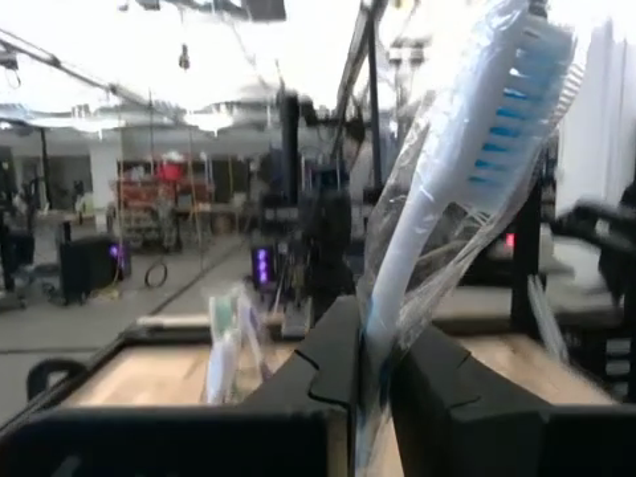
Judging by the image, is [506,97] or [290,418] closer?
[290,418]

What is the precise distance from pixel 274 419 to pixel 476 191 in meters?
0.052

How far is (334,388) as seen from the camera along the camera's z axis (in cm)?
6.3

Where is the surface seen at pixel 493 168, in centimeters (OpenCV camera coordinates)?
(2.9, -1.1, 7.0)

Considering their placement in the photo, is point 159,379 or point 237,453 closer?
point 237,453

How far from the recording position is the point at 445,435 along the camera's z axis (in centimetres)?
6.0

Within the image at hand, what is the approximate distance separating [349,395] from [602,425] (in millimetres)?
35

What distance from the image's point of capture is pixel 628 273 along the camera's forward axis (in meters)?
0.788

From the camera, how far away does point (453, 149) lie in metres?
0.069

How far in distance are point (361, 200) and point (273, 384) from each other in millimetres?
583

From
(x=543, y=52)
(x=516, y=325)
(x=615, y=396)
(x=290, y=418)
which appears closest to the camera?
(x=290, y=418)

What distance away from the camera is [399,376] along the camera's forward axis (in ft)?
0.268

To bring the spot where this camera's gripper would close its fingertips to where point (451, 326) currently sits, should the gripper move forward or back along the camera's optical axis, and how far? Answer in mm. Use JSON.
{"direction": "forward", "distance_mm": 695}

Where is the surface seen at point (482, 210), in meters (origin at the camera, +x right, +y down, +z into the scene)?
(0.028, -0.005, 0.073)

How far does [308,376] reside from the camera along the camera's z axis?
0.218ft

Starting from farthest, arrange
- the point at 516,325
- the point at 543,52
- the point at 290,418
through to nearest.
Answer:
1. the point at 516,325
2. the point at 543,52
3. the point at 290,418

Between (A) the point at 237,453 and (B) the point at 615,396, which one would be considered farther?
(B) the point at 615,396

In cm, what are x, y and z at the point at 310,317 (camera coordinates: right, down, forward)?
(-1.2, 14.0, 76.2)

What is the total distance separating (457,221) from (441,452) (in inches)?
1.44

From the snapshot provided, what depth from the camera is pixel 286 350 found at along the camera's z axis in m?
0.737

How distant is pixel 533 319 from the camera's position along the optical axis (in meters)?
0.763

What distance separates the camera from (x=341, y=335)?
8.3 cm

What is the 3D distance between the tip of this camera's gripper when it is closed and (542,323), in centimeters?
71.2

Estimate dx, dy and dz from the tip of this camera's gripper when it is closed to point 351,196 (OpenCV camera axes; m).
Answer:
(0.037, -0.081, 0.519)

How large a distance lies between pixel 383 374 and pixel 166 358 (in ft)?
2.359

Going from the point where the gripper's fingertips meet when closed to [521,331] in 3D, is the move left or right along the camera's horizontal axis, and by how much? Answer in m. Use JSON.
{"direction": "right", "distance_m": 0.364}

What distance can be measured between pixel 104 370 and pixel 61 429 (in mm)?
751
